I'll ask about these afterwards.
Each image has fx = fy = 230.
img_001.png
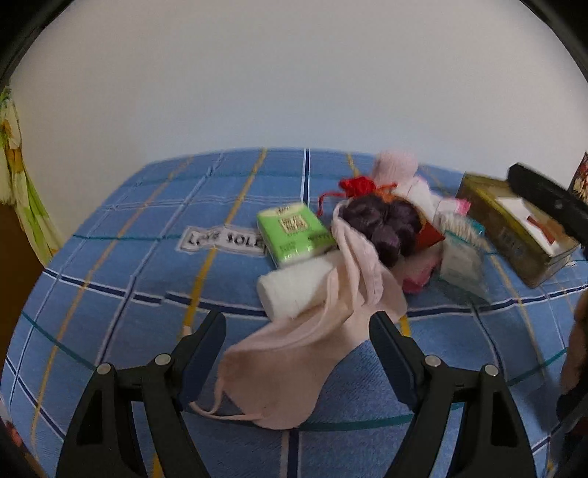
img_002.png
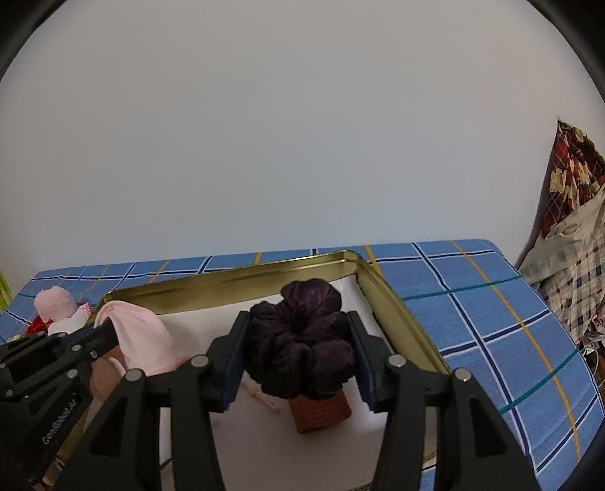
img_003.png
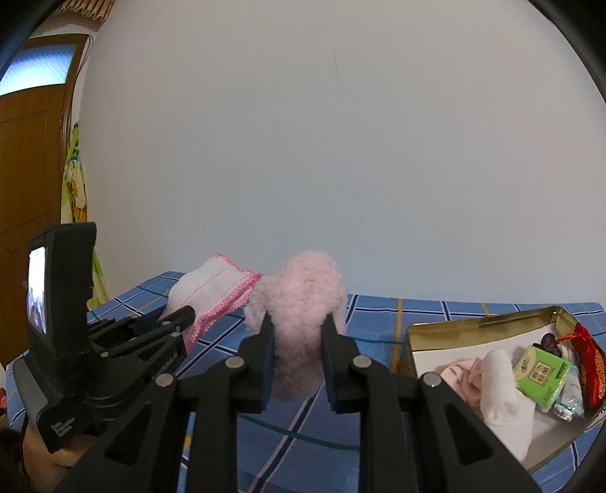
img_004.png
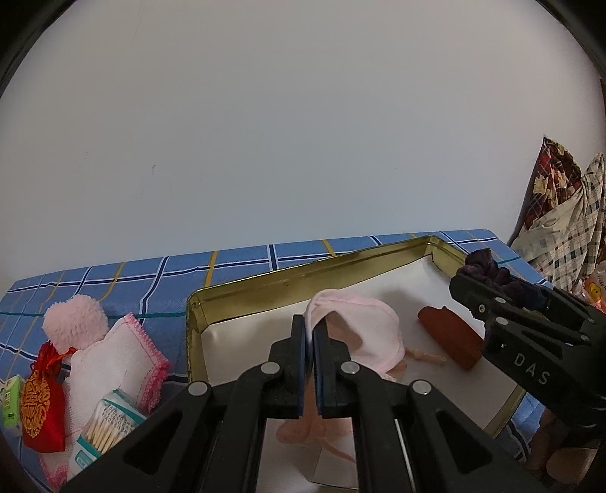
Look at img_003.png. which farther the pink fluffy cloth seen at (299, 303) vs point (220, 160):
point (220, 160)
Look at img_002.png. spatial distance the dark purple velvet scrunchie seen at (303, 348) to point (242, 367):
1.1 inches
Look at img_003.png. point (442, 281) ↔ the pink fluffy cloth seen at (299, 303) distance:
12.1 inches
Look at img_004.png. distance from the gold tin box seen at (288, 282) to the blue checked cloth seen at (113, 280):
9.9 inches
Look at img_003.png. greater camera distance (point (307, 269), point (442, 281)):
point (442, 281)
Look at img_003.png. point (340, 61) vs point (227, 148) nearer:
point (340, 61)
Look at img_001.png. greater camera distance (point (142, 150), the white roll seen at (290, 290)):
point (142, 150)
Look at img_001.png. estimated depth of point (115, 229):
9.2 inches
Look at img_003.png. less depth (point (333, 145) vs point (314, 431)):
point (314, 431)
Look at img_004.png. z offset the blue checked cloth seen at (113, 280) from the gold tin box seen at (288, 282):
1.4 inches
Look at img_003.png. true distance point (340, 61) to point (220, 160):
10.3 inches
